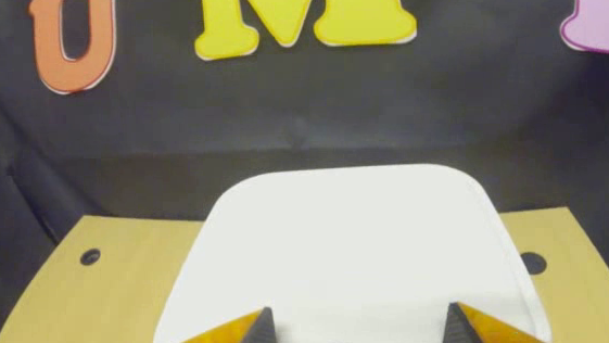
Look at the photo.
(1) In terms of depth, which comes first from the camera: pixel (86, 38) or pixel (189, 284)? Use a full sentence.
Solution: Of pixel (86, 38) and pixel (189, 284), the lower depth value goes to pixel (189, 284).
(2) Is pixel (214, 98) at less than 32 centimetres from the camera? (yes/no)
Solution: no
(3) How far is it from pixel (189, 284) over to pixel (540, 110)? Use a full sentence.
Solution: Measured point to point, pixel (189, 284) and pixel (540, 110) are 51.4 centimetres apart.
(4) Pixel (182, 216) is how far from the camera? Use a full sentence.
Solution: The distance from the camera to pixel (182, 216) is 72.2 centimetres.
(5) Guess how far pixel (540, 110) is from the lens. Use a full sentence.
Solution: In camera coordinates, pixel (540, 110) has a depth of 42.9 centimetres.
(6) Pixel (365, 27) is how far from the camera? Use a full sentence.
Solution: The range from the camera to pixel (365, 27) is 44.4 centimetres.
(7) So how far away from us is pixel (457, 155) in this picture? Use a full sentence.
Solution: The estimated depth of pixel (457, 155) from the camera is 51.2 centimetres.
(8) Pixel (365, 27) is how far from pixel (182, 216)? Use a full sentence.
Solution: distance from pixel (182, 216) to pixel (365, 27) is roughly 55.4 centimetres
